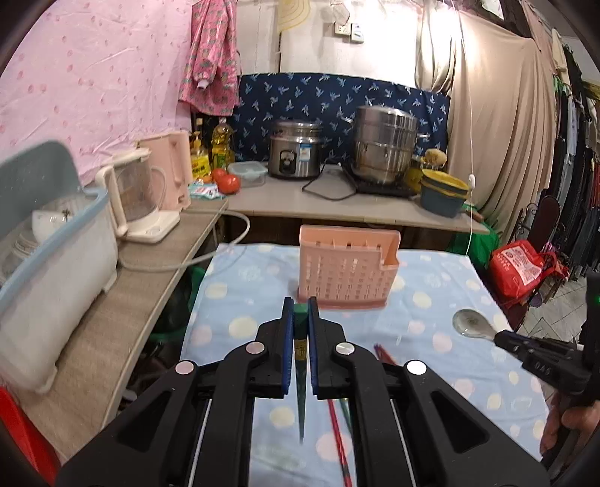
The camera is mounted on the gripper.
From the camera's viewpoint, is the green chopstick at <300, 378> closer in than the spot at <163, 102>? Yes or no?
yes
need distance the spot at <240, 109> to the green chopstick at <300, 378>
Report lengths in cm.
128.5 centimetres
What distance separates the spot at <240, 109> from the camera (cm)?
106.7 centimetres
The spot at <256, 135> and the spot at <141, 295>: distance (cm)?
107.3 centimetres
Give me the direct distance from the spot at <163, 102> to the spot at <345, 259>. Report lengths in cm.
104.2 centimetres
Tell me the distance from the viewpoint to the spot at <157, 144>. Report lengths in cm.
49.8 centimetres
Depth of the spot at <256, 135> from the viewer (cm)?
116.5 centimetres
